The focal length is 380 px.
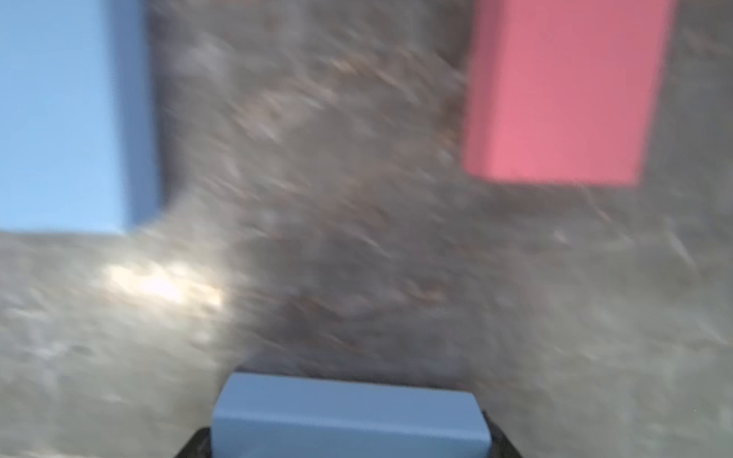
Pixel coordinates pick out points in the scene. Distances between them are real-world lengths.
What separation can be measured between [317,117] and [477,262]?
0.158ft

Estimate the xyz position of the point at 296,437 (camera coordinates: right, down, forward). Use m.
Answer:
(-0.015, 0.042, 0.080)

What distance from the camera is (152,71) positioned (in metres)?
0.075

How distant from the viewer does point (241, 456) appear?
3.17 inches

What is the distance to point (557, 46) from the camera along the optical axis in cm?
6.9

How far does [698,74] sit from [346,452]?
0.347 ft

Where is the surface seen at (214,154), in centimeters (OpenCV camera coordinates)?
(-3.3, -1.5, 8.0)

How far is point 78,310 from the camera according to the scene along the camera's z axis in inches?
3.34

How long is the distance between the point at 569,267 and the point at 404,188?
4.4 centimetres

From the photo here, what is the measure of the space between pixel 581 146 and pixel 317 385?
0.236ft

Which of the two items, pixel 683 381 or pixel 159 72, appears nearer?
pixel 159 72

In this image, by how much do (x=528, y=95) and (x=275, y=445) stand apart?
8.2cm

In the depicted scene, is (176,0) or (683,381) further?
(683,381)

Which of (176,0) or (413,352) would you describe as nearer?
(176,0)

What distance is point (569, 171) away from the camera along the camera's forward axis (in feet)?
0.243

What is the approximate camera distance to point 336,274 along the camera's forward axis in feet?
0.292

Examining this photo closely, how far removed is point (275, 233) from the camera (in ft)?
0.279

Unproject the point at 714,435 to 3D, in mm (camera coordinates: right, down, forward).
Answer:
(93, 52, 109)

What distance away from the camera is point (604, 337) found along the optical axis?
0.099 metres

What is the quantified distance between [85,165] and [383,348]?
2.88 inches

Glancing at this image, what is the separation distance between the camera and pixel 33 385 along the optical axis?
8.8 cm
